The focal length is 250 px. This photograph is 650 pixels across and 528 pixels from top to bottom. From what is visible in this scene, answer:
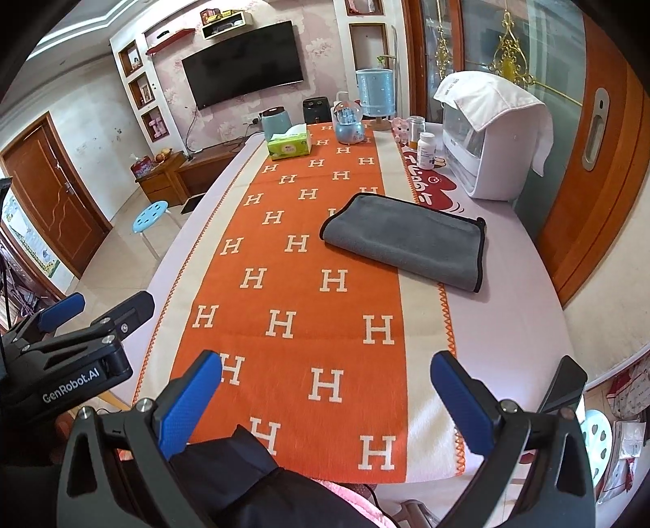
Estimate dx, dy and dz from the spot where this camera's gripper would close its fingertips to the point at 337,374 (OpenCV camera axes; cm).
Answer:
(1.5, 9.4, 19.4)

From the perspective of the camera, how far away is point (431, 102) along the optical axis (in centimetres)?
125.6

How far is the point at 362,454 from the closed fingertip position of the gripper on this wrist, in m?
0.223

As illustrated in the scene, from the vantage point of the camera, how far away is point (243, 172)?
0.750 meters

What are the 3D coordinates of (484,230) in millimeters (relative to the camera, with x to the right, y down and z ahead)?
(339, -102, 444)

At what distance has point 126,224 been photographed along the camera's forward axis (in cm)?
241.0

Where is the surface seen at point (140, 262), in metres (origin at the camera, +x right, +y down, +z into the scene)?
(-1.721, -0.151, 1.839)

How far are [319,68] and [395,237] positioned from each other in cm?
212.8

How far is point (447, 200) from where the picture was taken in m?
0.521

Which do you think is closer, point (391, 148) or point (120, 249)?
point (391, 148)

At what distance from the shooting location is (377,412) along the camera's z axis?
282mm

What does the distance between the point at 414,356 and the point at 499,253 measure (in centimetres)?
28.5

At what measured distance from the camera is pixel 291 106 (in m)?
1.926

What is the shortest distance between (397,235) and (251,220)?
341 millimetres

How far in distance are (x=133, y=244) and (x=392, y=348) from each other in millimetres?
2815

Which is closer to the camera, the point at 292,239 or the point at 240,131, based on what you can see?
the point at 292,239

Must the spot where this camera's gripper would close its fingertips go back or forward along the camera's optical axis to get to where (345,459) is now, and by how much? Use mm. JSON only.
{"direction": "forward", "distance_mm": 119}

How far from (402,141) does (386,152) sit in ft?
0.387

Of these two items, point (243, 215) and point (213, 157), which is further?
point (213, 157)

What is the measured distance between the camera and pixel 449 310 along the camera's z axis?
0.354m

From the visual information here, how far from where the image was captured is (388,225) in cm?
47.1

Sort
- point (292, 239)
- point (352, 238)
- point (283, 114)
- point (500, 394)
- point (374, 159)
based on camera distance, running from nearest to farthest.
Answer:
point (500, 394), point (352, 238), point (292, 239), point (374, 159), point (283, 114)

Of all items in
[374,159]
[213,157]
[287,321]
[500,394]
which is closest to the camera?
[500,394]

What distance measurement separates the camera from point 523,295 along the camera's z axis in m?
0.342

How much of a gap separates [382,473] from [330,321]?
234mm

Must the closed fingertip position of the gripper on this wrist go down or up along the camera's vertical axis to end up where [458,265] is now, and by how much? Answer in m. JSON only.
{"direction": "up", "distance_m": 0.058}

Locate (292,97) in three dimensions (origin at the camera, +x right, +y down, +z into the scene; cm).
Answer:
(-30.8, -169.1, 185.8)
